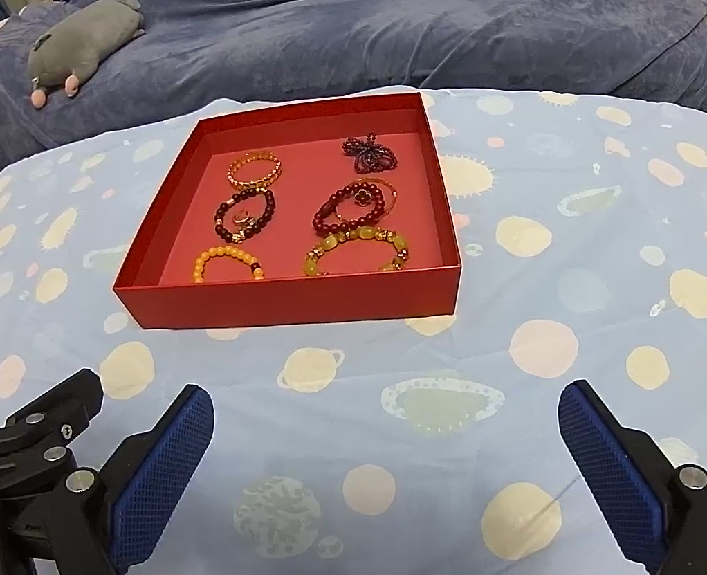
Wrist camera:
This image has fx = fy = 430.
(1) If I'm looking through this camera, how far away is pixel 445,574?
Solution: That's 18.5 cm.
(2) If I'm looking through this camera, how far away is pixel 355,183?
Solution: That's 38.7 cm.
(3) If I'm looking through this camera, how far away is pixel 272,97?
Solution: That's 88.5 cm.
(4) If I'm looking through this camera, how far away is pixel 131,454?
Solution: That's 8.0 cm.
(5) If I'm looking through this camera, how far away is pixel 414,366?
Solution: That's 26.8 cm.
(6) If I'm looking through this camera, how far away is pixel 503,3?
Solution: That's 88.8 cm.
